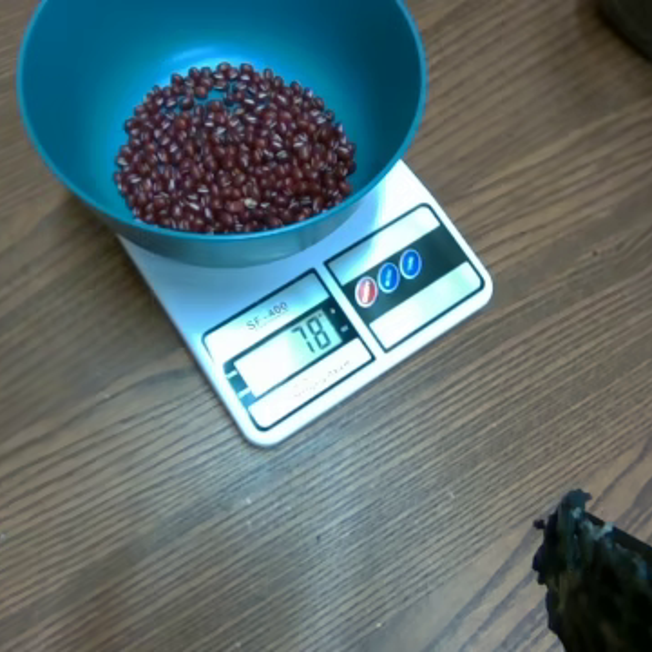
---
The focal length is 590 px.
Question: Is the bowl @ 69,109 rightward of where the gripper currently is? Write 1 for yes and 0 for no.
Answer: 0

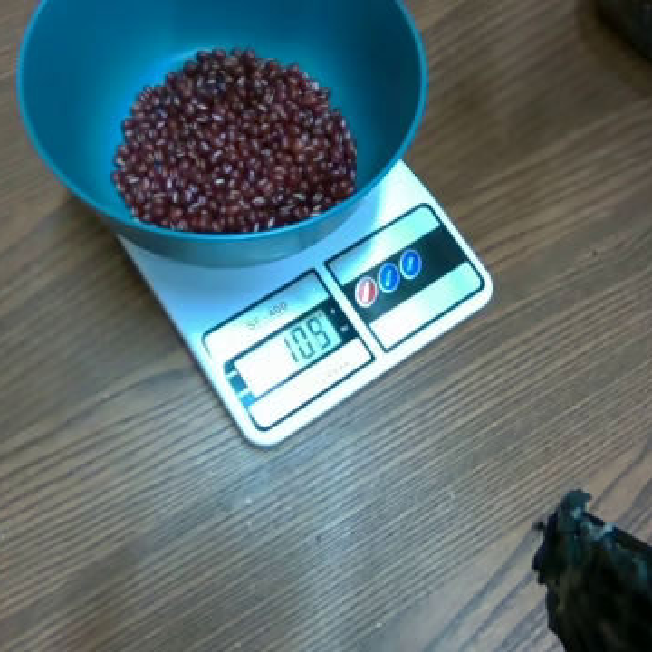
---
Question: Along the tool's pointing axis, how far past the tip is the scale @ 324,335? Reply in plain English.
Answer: Close to 19cm.

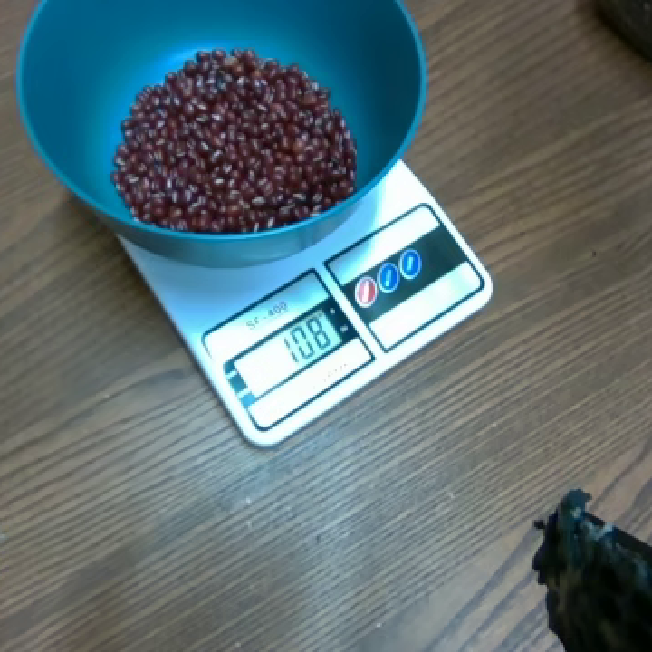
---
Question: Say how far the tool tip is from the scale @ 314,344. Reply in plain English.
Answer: Estimated at 20cm.

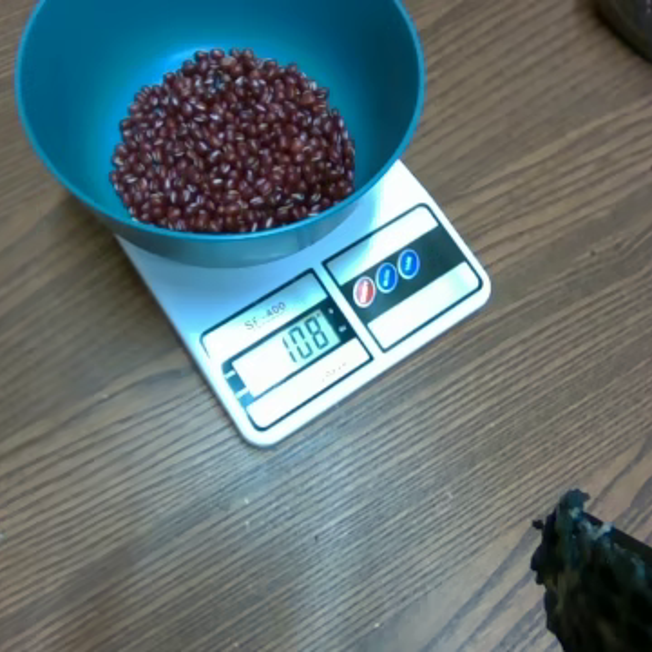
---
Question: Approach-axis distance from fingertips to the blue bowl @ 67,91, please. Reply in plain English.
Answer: The blue bowl @ 67,91 is 21cm ahead.

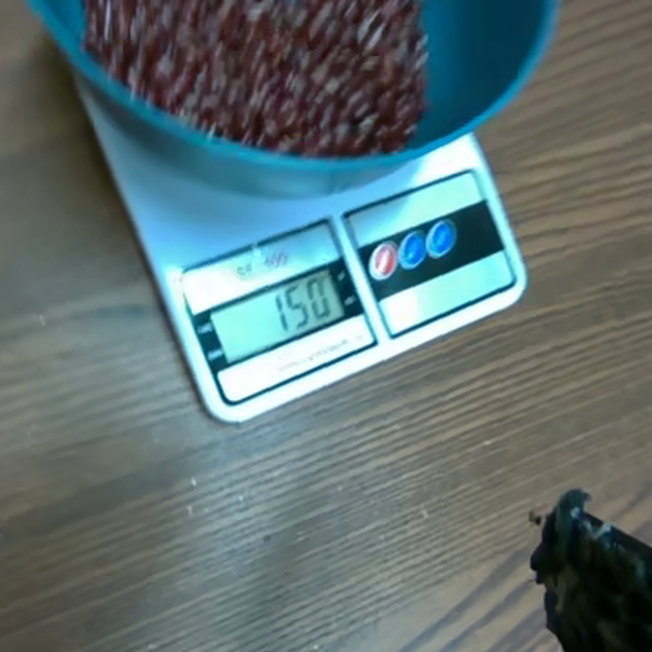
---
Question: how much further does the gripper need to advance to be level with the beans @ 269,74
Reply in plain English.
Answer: Approximately 16cm.

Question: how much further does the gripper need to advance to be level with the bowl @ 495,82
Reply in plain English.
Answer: Approx. 13cm.

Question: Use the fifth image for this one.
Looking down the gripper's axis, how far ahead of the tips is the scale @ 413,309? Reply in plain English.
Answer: Looks like 15cm.

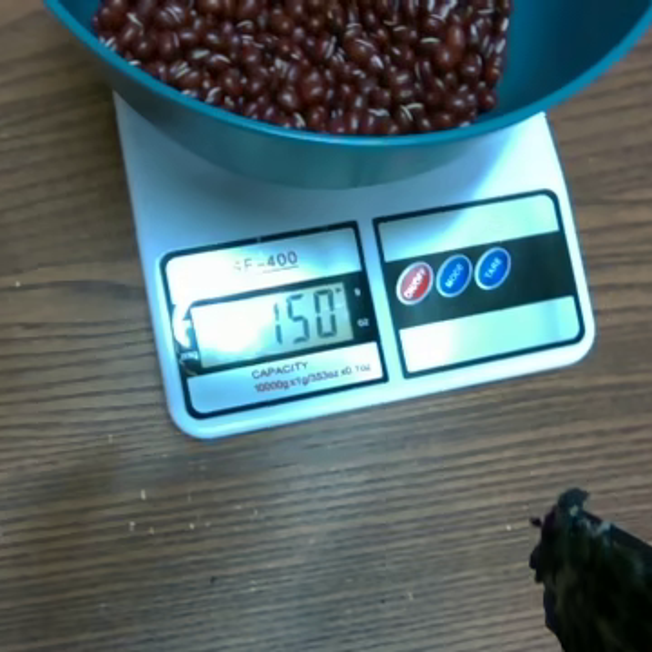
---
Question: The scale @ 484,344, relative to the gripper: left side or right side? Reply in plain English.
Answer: Hmm, right.

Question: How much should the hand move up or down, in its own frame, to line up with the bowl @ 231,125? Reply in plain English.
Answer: Moving 6cm up aligns it.

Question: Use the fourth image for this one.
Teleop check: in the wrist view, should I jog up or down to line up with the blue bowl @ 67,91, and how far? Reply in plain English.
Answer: 5cm up in the tool frame.

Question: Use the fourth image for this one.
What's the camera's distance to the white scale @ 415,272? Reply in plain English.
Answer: The depth is 30cm.

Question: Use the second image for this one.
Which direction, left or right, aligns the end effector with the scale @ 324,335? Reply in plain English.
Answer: That's right.

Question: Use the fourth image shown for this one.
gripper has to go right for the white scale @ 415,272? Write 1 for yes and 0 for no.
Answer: 1

